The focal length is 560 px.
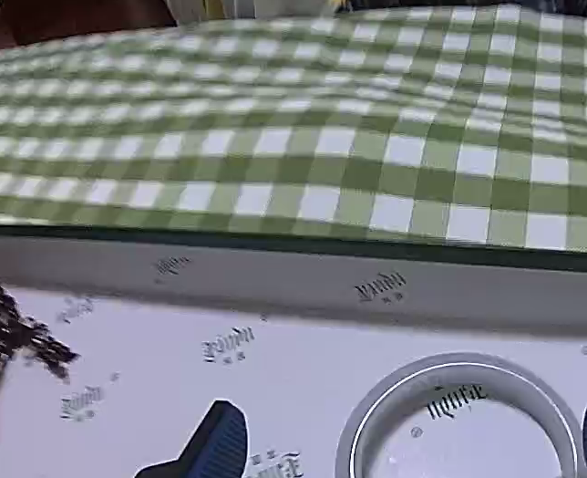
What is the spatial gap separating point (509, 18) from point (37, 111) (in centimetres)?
30.9

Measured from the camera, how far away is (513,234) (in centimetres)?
18.9

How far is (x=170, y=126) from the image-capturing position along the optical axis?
0.906 feet

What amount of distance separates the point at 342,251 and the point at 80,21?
1.99 metres

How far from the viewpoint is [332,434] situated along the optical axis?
0.16 meters

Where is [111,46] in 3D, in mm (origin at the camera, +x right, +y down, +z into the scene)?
(-137, -138, 378)

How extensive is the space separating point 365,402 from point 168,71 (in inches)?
10.03

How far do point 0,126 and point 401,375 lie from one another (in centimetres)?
31.8

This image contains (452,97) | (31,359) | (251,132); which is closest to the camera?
(31,359)

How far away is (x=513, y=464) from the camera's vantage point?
138 millimetres

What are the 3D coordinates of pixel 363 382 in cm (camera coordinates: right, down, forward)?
(2.1, 4.4, 16.6)

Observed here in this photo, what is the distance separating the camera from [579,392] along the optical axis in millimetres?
146

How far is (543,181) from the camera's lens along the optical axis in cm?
19.6

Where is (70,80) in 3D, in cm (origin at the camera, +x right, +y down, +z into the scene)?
(-15.8, -10.8, 35.5)

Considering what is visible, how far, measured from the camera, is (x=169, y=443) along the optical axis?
6.60 inches

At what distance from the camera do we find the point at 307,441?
0.16 meters

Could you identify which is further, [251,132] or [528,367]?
[251,132]

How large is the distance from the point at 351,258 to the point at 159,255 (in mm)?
68

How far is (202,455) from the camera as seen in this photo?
3.67 inches

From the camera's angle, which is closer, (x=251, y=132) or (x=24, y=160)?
(x=251, y=132)

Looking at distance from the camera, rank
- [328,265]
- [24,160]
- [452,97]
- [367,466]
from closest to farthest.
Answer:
[367,466], [328,265], [452,97], [24,160]

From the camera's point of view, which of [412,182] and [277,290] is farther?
[412,182]

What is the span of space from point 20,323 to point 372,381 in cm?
14.6
